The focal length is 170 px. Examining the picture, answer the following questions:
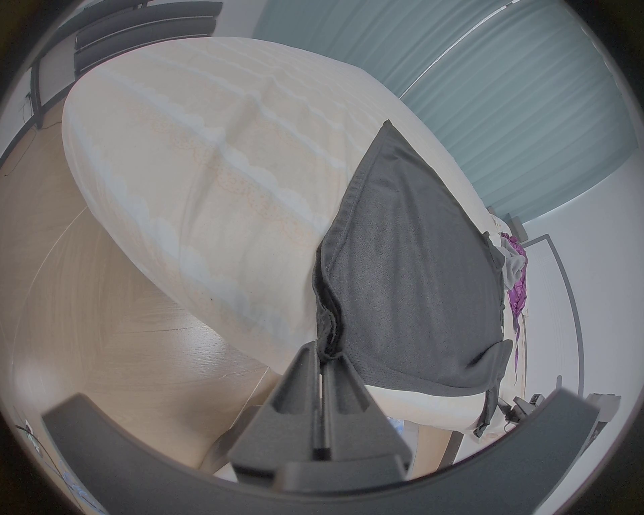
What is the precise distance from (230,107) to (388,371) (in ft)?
0.891

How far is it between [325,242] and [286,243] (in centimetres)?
2.8

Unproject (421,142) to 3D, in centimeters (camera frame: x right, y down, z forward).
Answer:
(32.1, -37.3, 45.1)

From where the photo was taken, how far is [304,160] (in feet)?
0.465

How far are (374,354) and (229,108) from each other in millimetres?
246

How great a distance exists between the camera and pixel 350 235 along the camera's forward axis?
0.454ft

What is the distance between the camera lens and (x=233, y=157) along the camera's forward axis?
0.354 ft

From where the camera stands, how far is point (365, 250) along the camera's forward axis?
14.3 cm

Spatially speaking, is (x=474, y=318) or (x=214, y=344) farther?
(x=214, y=344)

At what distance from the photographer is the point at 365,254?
0.462 feet

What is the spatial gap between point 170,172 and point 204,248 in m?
0.059

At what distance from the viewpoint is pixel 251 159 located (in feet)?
0.378

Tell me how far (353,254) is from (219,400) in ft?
1.719

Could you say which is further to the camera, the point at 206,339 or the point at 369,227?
the point at 206,339

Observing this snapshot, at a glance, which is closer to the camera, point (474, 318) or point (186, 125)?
point (186, 125)

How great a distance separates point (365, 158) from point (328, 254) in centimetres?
15.3

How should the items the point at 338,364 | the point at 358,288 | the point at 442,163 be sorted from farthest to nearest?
the point at 442,163, the point at 358,288, the point at 338,364

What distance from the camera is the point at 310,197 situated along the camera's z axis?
13.0 cm

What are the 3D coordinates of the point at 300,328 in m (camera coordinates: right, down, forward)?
(-0.013, 0.043, 0.100)

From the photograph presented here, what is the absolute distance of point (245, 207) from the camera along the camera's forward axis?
10.3 centimetres

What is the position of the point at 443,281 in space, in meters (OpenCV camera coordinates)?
(0.164, 0.031, 0.204)

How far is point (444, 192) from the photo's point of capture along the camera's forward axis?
31.8cm

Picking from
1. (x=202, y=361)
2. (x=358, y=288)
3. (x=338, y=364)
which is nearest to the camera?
(x=338, y=364)
